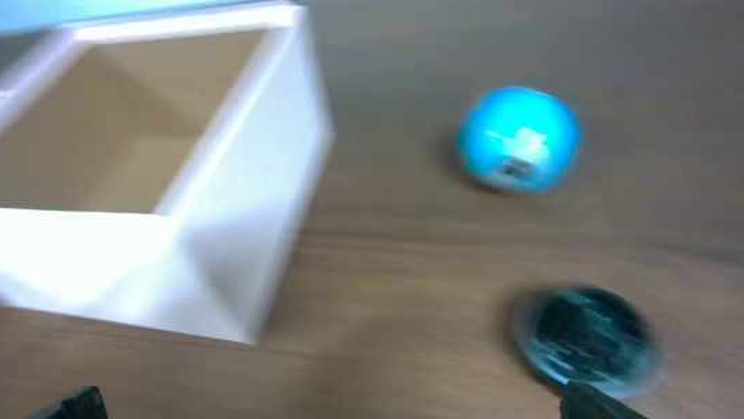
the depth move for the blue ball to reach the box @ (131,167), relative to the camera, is farther
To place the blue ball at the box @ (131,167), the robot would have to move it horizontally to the left in the image.
